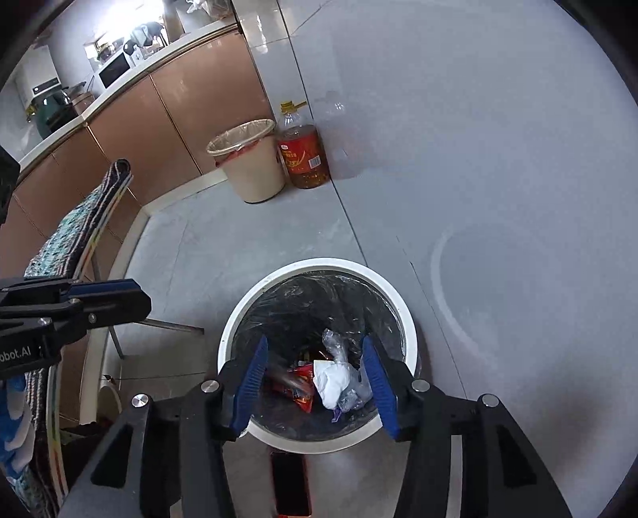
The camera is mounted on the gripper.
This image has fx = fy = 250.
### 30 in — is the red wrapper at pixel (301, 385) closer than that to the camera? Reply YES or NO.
YES

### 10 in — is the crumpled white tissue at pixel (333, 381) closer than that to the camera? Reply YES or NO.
NO

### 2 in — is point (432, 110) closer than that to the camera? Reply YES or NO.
NO

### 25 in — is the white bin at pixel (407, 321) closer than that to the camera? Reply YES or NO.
YES

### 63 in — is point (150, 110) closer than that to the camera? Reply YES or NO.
YES

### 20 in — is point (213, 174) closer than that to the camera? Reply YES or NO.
NO

